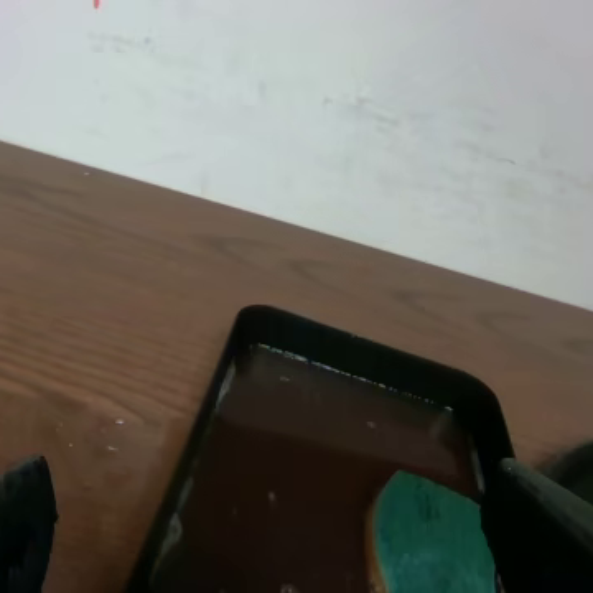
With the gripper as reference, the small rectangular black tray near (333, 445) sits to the right.
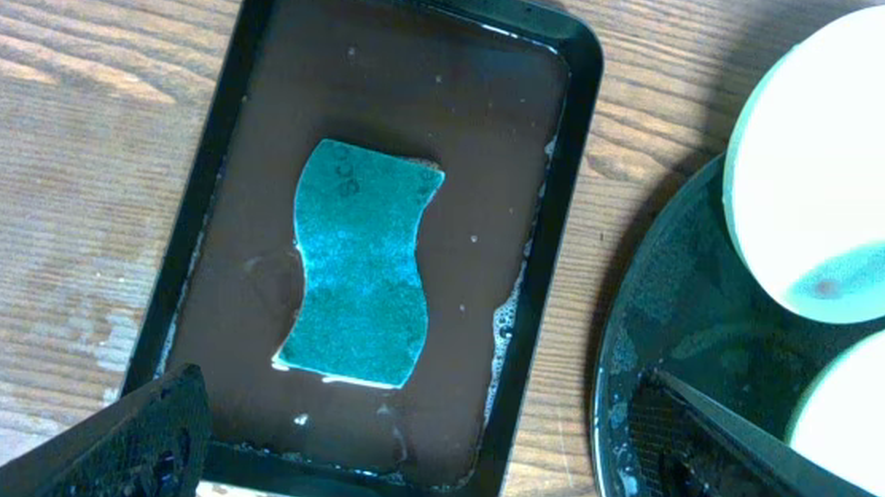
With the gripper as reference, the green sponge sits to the left.
